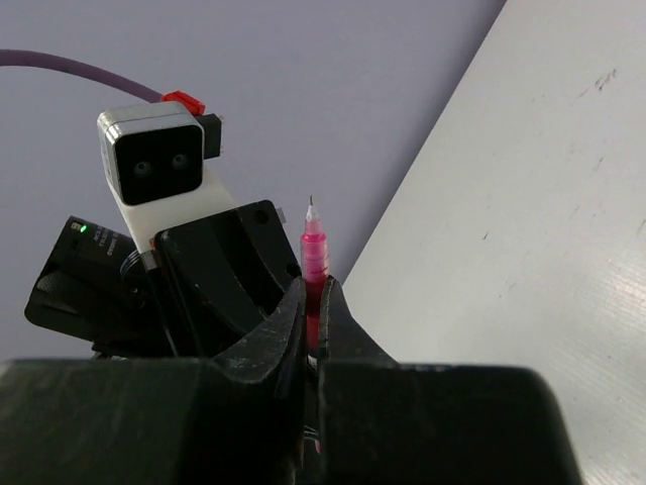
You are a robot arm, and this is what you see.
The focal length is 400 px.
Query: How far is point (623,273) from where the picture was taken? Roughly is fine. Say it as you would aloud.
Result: thirty-six centimetres
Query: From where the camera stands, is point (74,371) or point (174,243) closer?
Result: point (74,371)
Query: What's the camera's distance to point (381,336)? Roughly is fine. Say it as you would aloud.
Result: fifty-nine centimetres
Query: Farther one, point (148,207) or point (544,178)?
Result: point (544,178)
